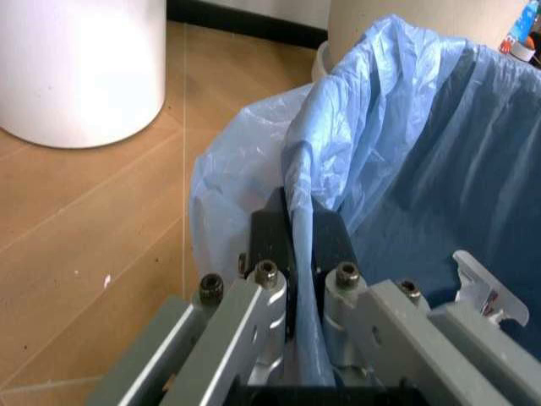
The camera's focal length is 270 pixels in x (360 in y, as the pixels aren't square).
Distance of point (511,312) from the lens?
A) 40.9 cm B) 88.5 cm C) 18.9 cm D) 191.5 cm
C)
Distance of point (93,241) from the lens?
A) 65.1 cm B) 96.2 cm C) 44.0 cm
C)
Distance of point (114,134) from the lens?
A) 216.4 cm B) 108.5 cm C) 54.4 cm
C)
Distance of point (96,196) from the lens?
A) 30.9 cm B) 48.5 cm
B)
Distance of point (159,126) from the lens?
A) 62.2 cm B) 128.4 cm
A)
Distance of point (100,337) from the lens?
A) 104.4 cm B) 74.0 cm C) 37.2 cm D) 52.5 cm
C)
